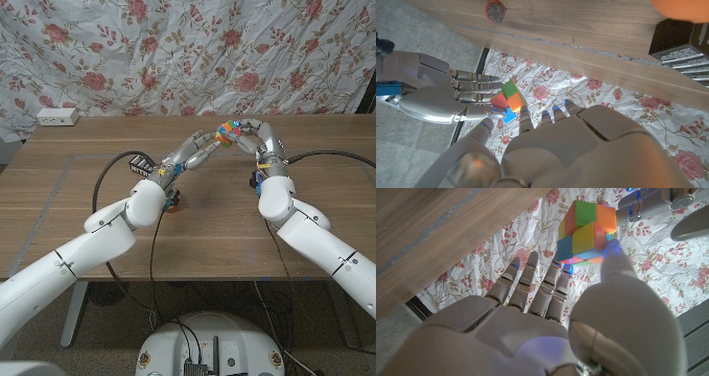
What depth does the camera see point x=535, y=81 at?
The distance from the camera to point x=535, y=81 is 0.649 m.

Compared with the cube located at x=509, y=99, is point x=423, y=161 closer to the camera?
no

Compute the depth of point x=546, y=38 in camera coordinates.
The depth of point x=546, y=38 is 0.333 m.

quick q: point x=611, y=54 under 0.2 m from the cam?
no

